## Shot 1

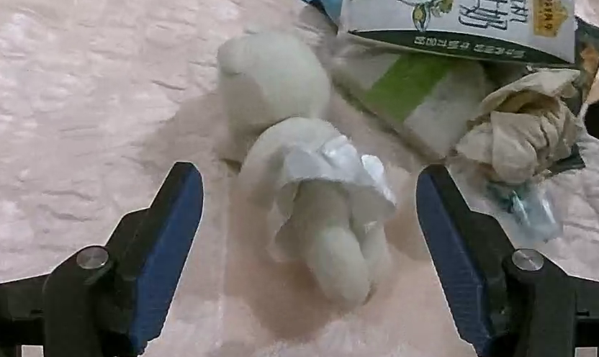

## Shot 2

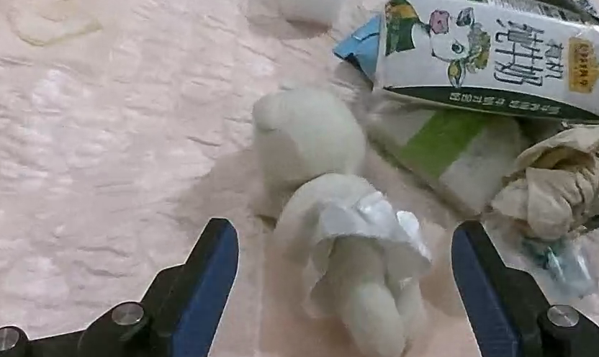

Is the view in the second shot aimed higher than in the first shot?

yes

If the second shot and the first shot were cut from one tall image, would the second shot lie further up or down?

up

